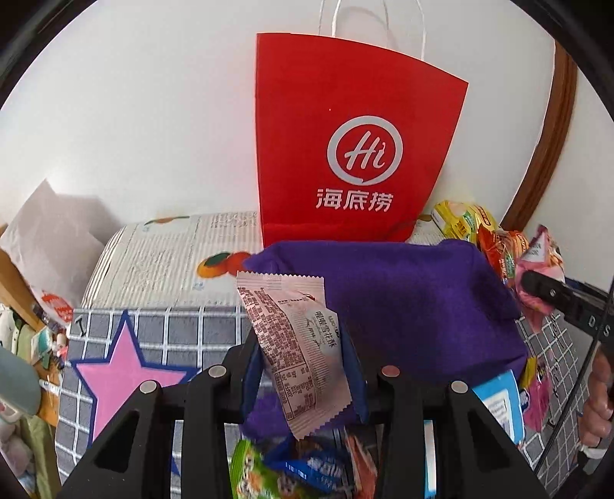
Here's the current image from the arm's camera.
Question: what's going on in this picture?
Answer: a black gripper is holding a pale pink packet over a purple cloth, with a big red bag standing behind it and more colourful packets around.

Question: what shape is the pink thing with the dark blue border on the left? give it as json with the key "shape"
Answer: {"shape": "star"}

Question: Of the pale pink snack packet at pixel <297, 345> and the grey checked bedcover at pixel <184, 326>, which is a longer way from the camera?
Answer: The grey checked bedcover.

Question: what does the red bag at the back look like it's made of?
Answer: it looks like it's made of paper.

